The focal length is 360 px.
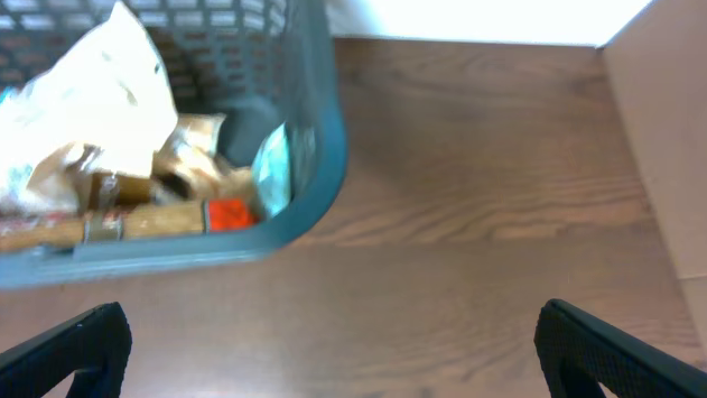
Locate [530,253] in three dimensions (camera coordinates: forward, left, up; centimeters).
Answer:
(52.4, -25.5, -7.9)

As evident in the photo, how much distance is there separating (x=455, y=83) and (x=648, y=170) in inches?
13.22

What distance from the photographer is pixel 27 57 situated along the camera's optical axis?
40.0 cm

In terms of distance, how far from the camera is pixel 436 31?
0.62m

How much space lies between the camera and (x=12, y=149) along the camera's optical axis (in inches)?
12.21

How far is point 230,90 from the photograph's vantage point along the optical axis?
496 mm

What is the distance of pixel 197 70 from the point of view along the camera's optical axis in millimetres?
455

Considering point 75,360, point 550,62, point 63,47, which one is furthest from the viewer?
point 550,62

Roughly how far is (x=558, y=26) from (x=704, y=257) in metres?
0.42

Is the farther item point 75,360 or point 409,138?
point 409,138

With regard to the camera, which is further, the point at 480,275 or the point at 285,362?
the point at 480,275

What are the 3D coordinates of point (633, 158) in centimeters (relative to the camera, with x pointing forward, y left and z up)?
(59.9, -46.2, 6.7)

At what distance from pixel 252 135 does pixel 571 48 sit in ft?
1.94

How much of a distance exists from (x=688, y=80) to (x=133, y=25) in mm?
710

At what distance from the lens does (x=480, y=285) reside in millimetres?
500

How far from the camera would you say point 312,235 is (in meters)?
0.49

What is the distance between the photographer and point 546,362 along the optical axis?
9.2 cm

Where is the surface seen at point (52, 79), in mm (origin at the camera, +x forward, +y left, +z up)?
(315, 267, 106)

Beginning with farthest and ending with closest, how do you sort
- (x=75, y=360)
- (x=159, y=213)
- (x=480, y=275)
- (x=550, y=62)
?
(x=550, y=62), (x=480, y=275), (x=159, y=213), (x=75, y=360)

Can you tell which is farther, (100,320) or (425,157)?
(425,157)

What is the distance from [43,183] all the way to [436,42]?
58.4cm

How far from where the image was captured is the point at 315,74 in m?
0.25

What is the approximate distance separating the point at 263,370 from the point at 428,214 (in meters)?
0.30
